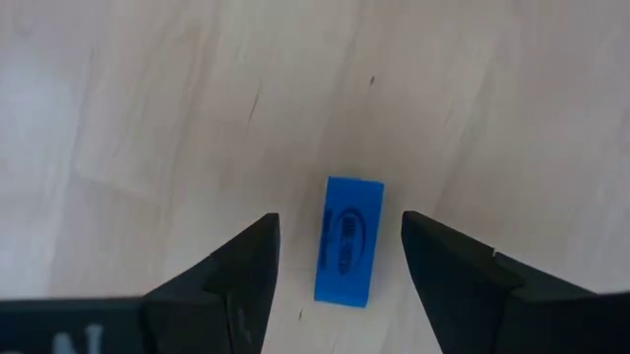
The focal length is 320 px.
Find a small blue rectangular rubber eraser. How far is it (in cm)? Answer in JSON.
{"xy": [352, 205], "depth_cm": 10.9}
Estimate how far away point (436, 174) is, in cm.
11.0
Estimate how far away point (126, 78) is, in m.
0.12
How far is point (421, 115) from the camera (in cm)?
10.8
